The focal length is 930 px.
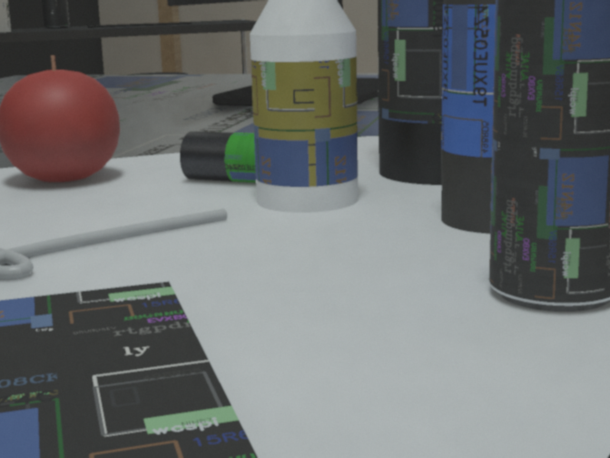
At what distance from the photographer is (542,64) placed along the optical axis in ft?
1.125

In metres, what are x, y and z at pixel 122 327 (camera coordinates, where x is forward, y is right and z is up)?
(0.338, -0.066, -0.036)

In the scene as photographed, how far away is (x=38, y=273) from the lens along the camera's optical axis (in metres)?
0.436

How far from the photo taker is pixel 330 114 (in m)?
0.527

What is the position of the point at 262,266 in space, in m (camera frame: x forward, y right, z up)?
(0.437, -0.020, -0.018)

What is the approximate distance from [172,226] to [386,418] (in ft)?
0.821

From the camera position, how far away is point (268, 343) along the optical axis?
0.344 meters

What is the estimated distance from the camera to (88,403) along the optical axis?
0.276 metres

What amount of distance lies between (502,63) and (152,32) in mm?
1658

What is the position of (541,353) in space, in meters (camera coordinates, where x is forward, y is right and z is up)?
(0.327, 0.083, -0.044)

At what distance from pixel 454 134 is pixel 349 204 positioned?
91 millimetres

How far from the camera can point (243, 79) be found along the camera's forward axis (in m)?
1.322

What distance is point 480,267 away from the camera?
427 mm

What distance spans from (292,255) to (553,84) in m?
0.161

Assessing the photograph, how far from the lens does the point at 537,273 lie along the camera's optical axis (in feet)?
1.190

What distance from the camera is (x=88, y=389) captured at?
0.939 feet
